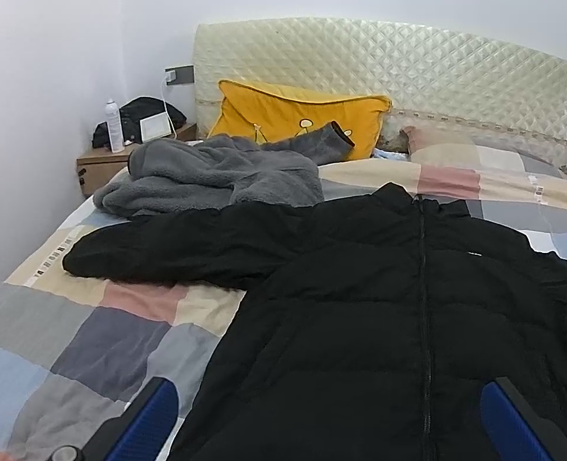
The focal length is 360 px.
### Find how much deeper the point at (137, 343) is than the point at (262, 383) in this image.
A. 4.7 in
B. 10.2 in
A. 4.7 in

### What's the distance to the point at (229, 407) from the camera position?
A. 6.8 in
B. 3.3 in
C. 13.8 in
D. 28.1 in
C. 13.8 in

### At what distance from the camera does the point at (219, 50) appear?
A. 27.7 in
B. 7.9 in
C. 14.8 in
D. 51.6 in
D. 51.6 in

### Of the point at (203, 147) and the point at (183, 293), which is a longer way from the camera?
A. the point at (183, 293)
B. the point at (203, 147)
B. the point at (203, 147)

